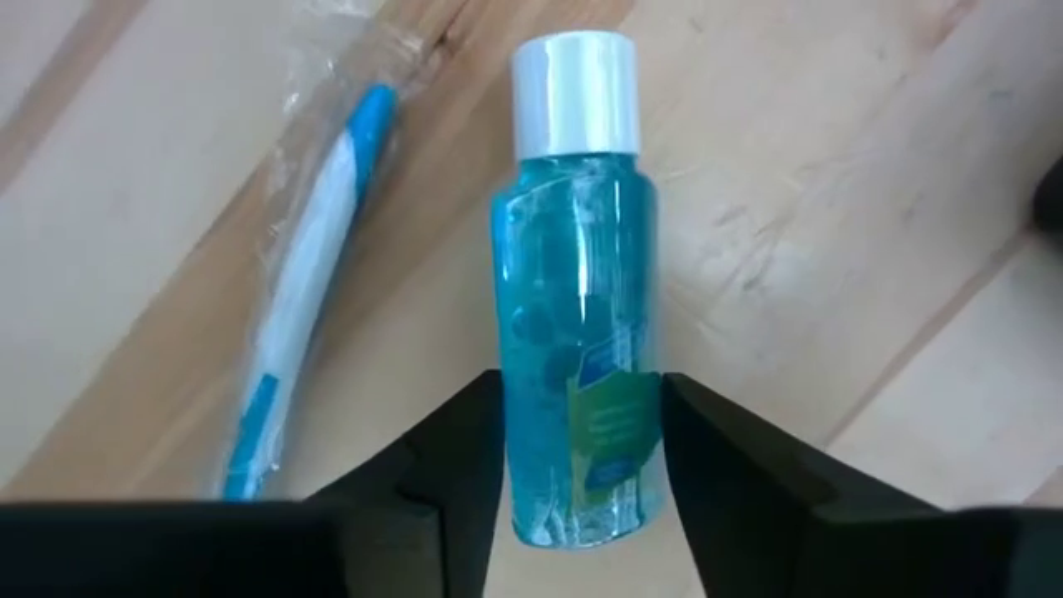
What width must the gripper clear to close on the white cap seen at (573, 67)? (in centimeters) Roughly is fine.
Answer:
2
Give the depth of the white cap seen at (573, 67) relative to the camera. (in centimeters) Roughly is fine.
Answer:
9
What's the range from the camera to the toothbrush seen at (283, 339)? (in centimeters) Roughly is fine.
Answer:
11
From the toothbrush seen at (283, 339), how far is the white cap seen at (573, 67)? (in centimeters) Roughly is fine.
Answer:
7
